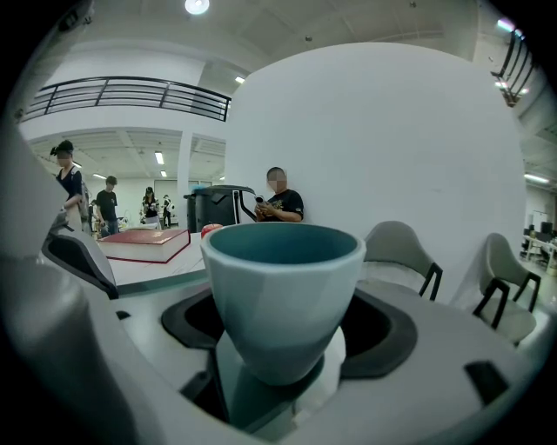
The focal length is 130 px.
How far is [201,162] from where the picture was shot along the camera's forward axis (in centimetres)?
413.1

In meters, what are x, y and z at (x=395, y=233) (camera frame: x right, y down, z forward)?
(0.721, 0.083, 0.677)

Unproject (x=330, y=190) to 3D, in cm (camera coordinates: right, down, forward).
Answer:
(39.9, -24.0, 102.0)

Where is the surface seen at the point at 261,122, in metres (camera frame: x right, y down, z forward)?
(-0.274, -1.366, 1.594)

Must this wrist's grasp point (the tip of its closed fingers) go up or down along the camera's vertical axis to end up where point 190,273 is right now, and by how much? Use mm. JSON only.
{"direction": "down", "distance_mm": 45}

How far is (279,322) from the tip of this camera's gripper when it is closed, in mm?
55

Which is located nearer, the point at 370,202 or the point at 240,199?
the point at 370,202

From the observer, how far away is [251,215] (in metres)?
1.465

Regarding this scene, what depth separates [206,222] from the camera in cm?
119.2

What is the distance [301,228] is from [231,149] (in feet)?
9.041

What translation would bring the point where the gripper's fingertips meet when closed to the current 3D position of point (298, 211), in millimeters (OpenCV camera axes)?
(147, -124, 975)

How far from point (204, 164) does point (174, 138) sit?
248.2cm

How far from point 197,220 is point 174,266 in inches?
48.08

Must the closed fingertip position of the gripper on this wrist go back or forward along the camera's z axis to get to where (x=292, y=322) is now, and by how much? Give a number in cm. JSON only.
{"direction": "back", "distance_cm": 5.4}

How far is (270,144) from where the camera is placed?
1491mm

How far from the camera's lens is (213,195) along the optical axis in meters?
1.164

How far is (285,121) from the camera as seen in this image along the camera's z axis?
1282 mm

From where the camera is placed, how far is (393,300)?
471mm

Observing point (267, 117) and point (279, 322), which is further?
point (267, 117)

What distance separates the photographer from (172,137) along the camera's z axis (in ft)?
6.799

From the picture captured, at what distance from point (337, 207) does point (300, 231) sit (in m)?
0.997

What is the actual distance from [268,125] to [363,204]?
149.1cm

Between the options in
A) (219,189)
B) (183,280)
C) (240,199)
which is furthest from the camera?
(240,199)

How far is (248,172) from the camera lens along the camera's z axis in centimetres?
186.0

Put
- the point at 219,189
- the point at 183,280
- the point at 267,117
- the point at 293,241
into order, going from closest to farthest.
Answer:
1. the point at 293,241
2. the point at 183,280
3. the point at 219,189
4. the point at 267,117

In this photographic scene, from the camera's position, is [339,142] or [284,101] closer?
[339,142]

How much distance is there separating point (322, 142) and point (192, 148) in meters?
3.370
